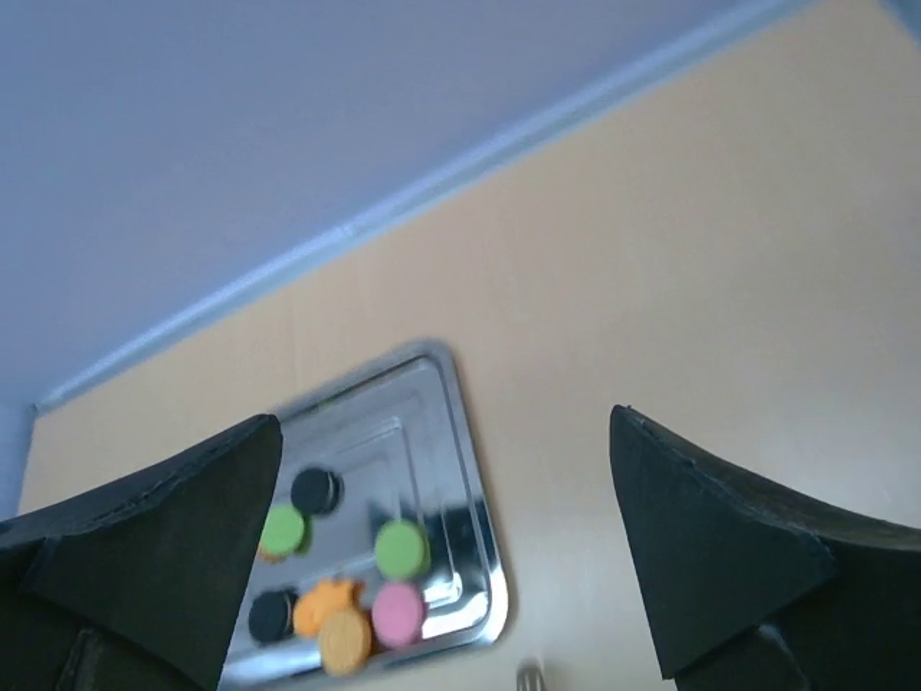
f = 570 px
**How far ahead of the fingertips is the orange cookie at x=347, y=637, measured along the gripper's pointing direction in centimeters? Digits only.**
2.8

**How far ahead of the fingertips is the tray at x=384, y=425, measured along the gripper's pointing direction in centimeters? Digits only.**
19.5

**to reach the orange cookie at x=347, y=637 do the jaws go right? Reply YES or NO.**
NO

**Where's the tray relative to the claw, left or right?**
left

